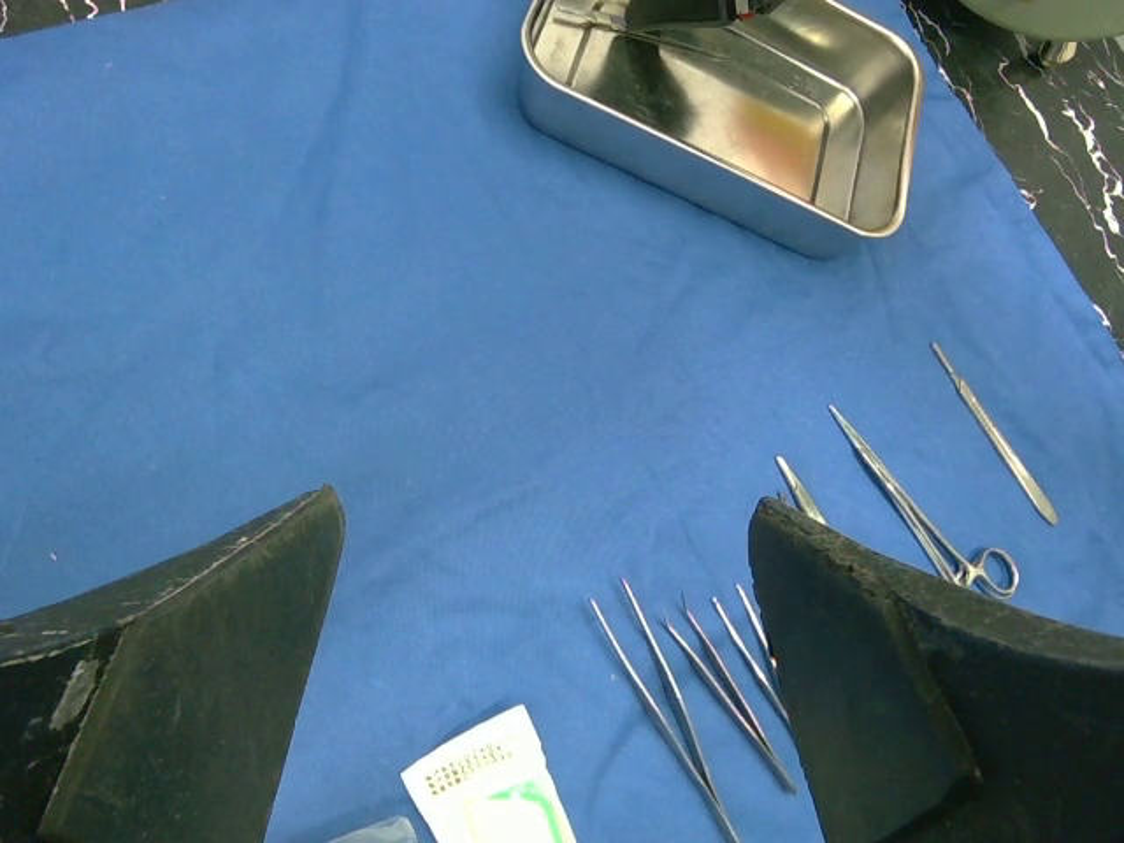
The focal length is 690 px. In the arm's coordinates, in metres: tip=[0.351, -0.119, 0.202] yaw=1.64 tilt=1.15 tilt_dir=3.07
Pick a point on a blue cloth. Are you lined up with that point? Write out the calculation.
Blue cloth: pixel (302, 262)
Where the gripper would land if lowered straight down: (424, 562)
Offset right in the image ≈ -0.066 m
Offset up in the image ≈ 0.141 m
Image right, in the arm's axes = (cos(yaw), sin(yaw)) = (cos(1.64), sin(1.64)) = (-0.069, 0.998)
Image up, in the arm's axes = (-sin(yaw), cos(yaw)) = (-0.998, -0.069)
Move = offset right × image right + offset up × image up = -0.066 × (-0.069, 0.998) + 0.141 × (-0.998, -0.069) = (-0.136, -0.076) m
Goal = tip + move = (0.351, -0.119) + (-0.136, -0.076) = (0.215, -0.195) m
Length of the move = √((-0.136)² + (-0.076)²) = 0.156 m
Lined up (within 0.02 m)? 0.156 ≥ 0.02, so no
